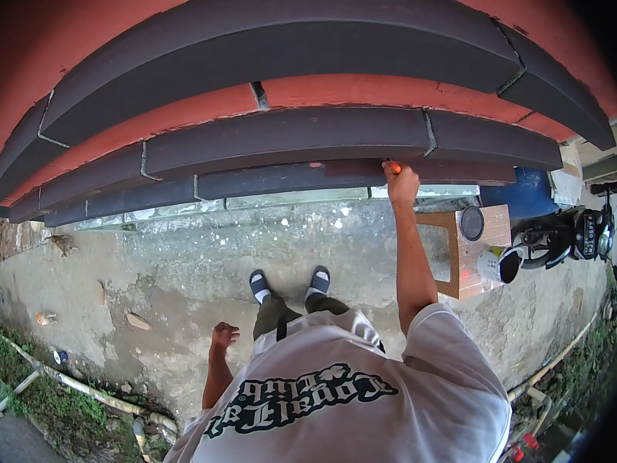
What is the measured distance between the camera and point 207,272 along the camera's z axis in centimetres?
148.9

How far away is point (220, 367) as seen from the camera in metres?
0.504

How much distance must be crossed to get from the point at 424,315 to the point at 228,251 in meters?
1.350

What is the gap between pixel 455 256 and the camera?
104.8cm

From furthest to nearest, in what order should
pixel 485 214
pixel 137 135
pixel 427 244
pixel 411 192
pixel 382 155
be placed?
1. pixel 427 244
2. pixel 485 214
3. pixel 382 155
4. pixel 411 192
5. pixel 137 135

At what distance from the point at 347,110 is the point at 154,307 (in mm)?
1865

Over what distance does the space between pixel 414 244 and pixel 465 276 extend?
0.809 metres

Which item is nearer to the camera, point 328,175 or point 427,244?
point 328,175

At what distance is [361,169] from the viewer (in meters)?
0.692

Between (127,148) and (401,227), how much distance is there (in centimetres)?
65.4

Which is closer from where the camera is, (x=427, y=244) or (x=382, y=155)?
(x=382, y=155)

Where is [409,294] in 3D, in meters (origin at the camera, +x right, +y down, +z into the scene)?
(0.195, 0.118, 0.411)

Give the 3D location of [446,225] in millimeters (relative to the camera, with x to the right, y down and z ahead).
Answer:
(736, -33, 1103)

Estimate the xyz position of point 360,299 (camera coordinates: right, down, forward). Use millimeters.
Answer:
(347, 437, 1481)

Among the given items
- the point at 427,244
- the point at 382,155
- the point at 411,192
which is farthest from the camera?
the point at 427,244

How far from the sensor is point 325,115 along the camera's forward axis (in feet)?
1.347

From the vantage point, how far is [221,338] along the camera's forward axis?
24.24 inches

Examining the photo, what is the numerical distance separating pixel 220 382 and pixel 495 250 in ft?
4.202

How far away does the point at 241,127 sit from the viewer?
41.4 centimetres

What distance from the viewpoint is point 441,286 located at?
1.175 metres

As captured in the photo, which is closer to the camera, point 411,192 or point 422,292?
point 422,292

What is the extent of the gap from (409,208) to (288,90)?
364 millimetres

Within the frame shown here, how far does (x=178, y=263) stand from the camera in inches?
58.72
